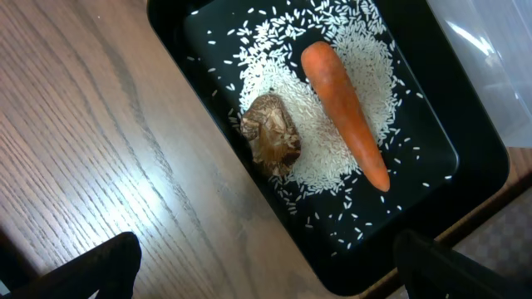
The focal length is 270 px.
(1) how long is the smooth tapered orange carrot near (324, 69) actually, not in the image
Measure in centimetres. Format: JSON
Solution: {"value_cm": 14}
